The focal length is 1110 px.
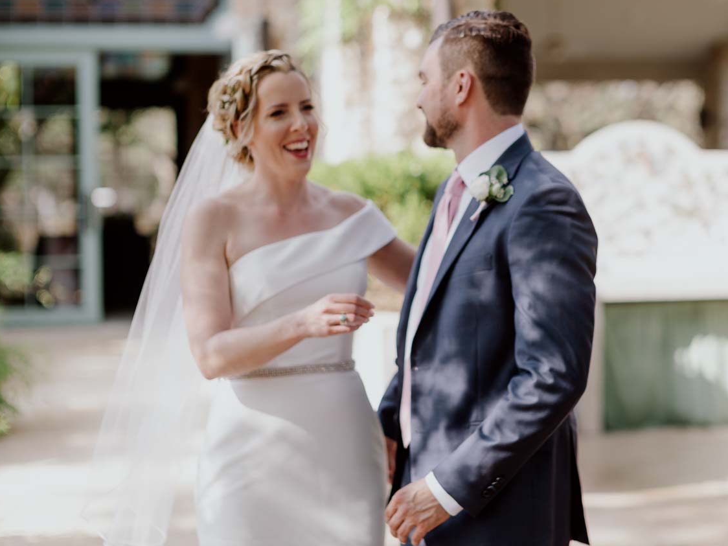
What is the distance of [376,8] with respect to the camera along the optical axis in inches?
346

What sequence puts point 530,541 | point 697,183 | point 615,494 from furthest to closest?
point 697,183 > point 615,494 > point 530,541

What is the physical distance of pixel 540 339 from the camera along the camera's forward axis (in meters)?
1.85

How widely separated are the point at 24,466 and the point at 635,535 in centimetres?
303

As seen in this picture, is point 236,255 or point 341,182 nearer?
point 236,255

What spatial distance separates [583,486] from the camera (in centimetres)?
503

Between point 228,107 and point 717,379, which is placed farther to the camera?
point 717,379

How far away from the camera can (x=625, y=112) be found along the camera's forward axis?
28.1m

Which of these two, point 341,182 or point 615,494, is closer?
point 615,494

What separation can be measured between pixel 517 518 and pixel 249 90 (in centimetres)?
105

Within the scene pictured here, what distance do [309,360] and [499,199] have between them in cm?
66

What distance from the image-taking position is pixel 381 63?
8.79 m

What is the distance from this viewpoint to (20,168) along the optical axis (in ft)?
37.1

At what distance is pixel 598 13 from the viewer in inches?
643

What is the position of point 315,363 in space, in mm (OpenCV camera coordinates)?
(-105, 197, 2417)

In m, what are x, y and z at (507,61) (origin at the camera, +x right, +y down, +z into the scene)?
(0.25, -0.37, 1.97)

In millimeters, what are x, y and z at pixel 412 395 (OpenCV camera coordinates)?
(90, 229, 2073)

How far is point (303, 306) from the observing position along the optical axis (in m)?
2.40

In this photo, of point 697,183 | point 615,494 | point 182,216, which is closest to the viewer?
point 182,216

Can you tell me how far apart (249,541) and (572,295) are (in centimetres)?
94

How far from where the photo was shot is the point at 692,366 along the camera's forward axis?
6.28m

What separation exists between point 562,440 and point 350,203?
2.63 ft

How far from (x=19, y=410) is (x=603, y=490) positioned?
3.40 m
